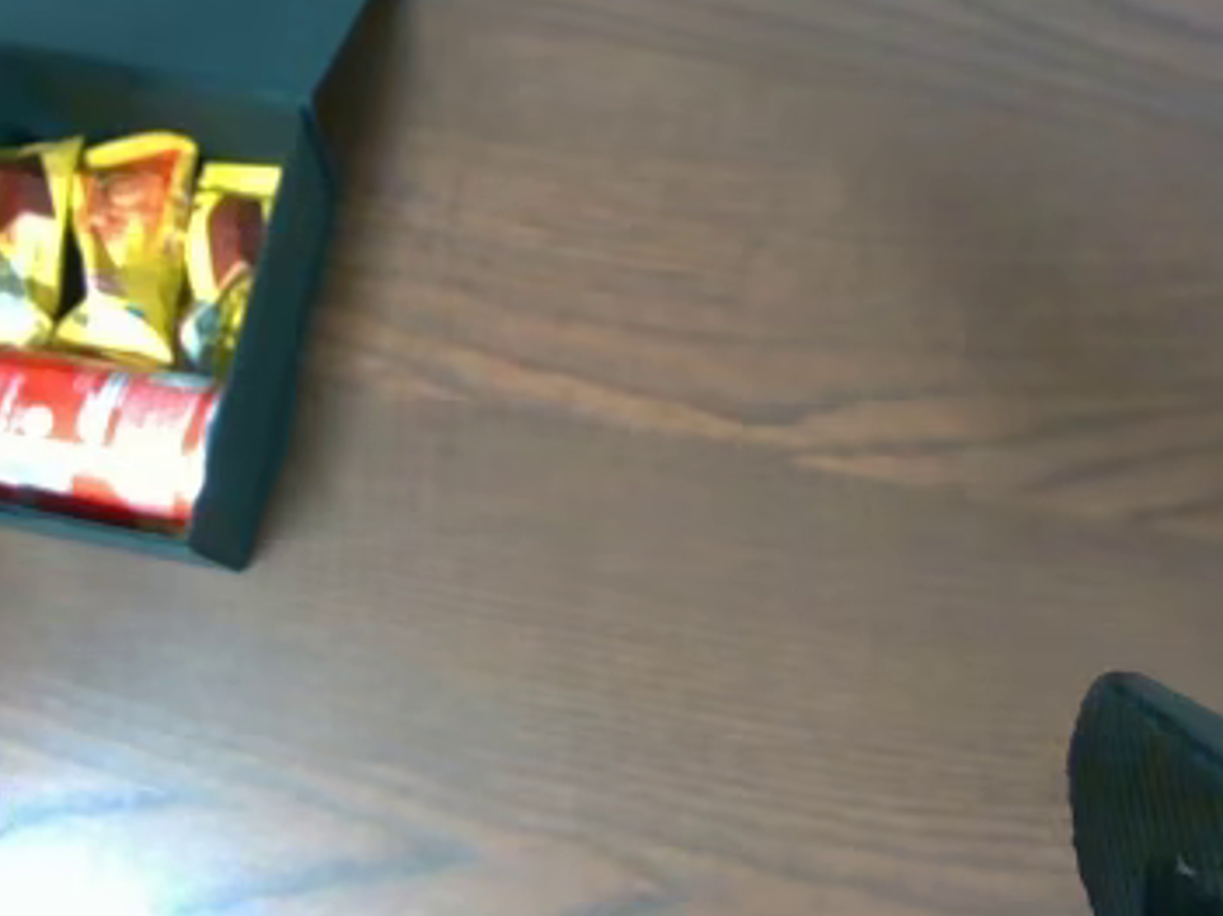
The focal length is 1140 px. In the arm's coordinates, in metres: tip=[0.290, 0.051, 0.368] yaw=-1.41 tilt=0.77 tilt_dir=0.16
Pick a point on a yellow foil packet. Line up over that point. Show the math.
Yellow foil packet: pixel (137, 179)
Where the gripper would land: (514, 760)
Gap right in the image ≈ -0.164 m
Gap up in the image ≈ 0.236 m
Image right, in the arm's axes = (cos(yaw), sin(yaw)) = (cos(-1.41), sin(-1.41)) = (0.160, -0.987)
Image up, in the arm's axes = (-sin(yaw), cos(yaw)) = (0.987, 0.160)
Move = gap right × image right + gap up × image up = -0.164 × (0.160, -0.987) + 0.236 × (0.987, 0.160) = (0.207, 0.200) m
New position = tip + move = (0.290, 0.051) + (0.207, 0.200) = (0.497, 0.251) m
Length of the move = √(0.207² + 0.200²) = 0.288 m
Lined up already (within 0.02 m)? 0.288 ≥ 0.02, so no
